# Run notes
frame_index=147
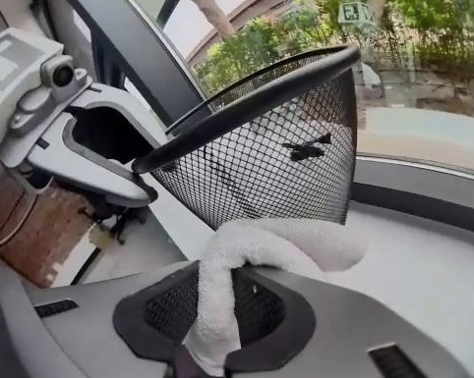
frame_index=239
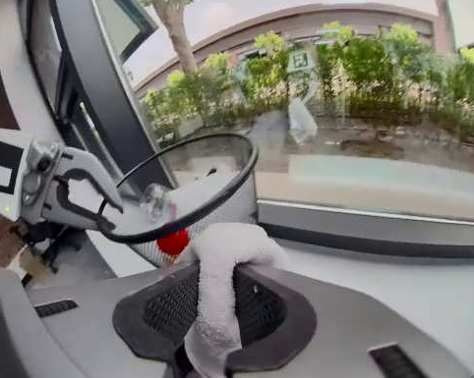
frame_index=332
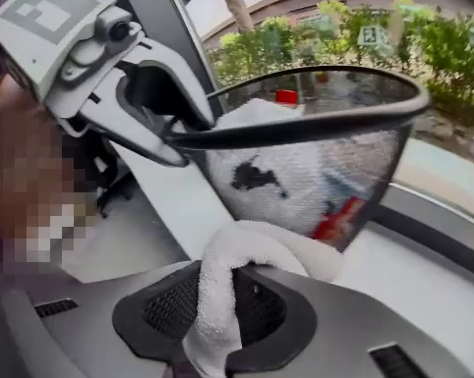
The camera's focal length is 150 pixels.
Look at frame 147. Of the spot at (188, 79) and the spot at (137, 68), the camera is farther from the spot at (188, 79).
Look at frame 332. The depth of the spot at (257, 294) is 7 centimeters.
